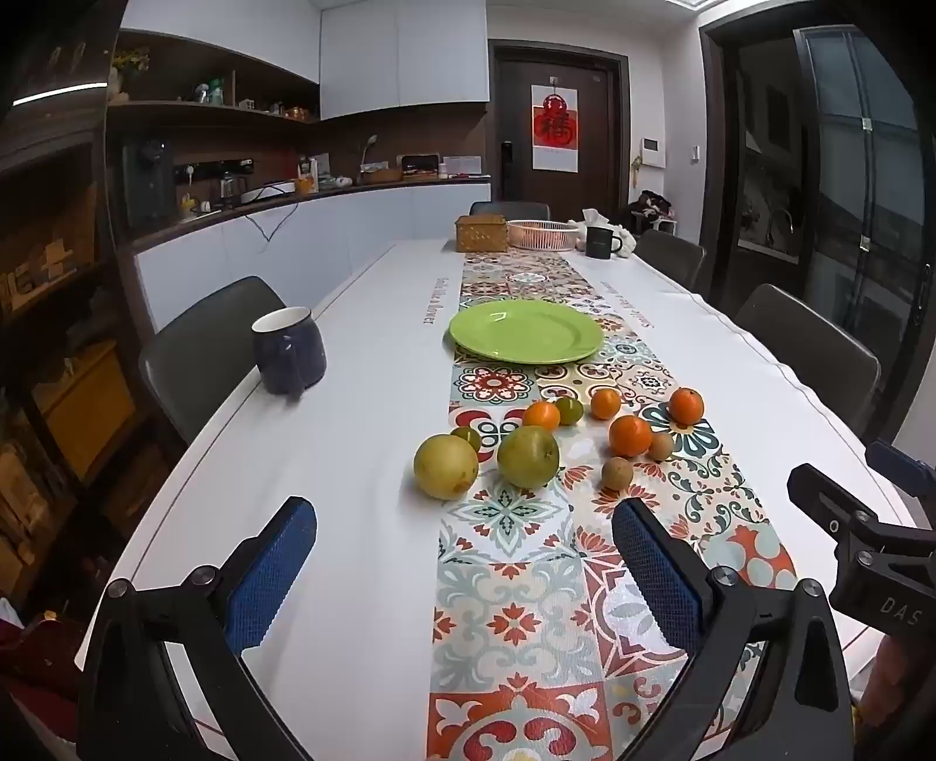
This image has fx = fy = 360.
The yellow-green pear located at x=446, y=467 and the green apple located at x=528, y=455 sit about 0.059 m from each other.
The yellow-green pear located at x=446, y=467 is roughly 0.047 m across.
